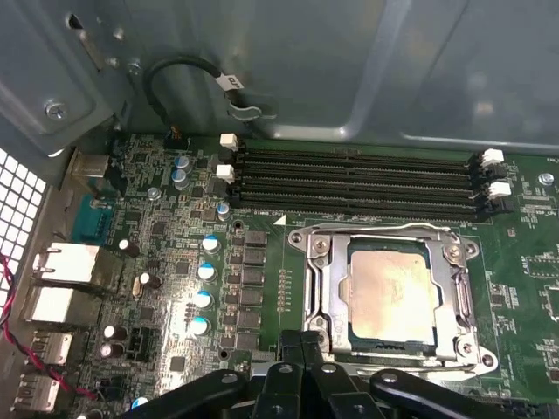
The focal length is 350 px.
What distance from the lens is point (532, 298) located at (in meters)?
0.177

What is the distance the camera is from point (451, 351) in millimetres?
161

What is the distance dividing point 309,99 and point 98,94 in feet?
0.335

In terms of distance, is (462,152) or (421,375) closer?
(421,375)

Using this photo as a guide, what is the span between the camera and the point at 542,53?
14.5cm

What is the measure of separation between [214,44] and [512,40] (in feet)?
0.411

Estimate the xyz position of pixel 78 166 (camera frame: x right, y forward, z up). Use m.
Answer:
(-0.100, 0.173, 0.024)

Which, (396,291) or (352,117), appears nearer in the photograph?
(396,291)

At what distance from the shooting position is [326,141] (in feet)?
0.701

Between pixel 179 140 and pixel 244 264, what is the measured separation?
8.8 cm

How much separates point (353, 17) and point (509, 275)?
15.1 cm

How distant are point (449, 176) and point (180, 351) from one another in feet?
0.568

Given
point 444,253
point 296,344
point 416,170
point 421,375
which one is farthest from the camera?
point 416,170

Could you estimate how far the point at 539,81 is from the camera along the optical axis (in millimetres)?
159

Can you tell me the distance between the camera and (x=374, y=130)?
20.1 centimetres

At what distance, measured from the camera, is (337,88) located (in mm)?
176

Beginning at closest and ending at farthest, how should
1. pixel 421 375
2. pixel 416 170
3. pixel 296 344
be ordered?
pixel 296 344, pixel 421 375, pixel 416 170

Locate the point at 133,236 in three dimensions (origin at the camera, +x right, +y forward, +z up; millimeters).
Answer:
(-78, 186, -13)

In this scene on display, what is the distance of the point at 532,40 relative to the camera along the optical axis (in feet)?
0.459

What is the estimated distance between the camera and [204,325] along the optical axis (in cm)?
16.2

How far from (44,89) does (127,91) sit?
0.045 m

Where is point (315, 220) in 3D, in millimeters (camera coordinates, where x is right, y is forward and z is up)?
(21, 191, -4)
